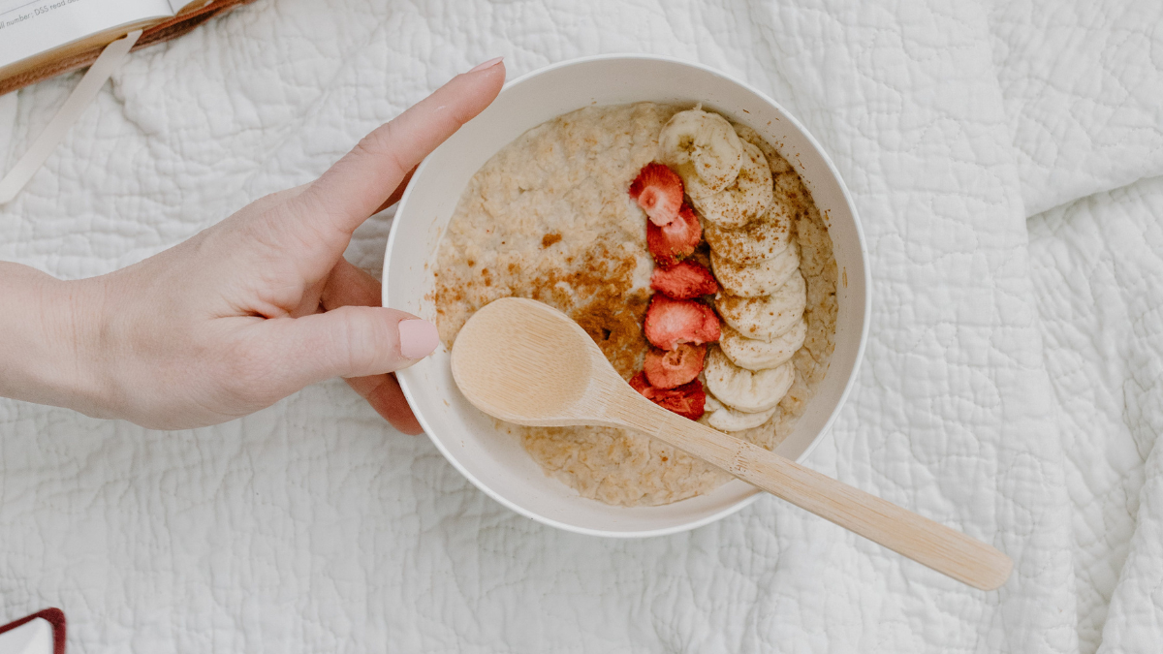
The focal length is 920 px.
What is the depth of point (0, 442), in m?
0.355
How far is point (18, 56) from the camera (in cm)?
34.4
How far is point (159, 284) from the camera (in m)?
0.287
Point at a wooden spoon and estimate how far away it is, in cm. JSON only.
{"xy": [592, 391], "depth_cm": 29.6}
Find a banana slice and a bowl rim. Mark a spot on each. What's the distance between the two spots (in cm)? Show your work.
Banana slice: pixel (766, 310), depth ≈ 31.0 cm
Bowl rim: pixel (838, 401), depth ≈ 28.1 cm
Offset in the image plane ≈ 3.3 cm
Depth offset = 31.0 - 28.1 = 2.9 cm
Total distance = √(offset in the image plane² + depth offset²) = √(3.3² + 2.9²) = 4.4 cm
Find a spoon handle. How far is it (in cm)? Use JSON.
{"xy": [832, 499], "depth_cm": 26.7}
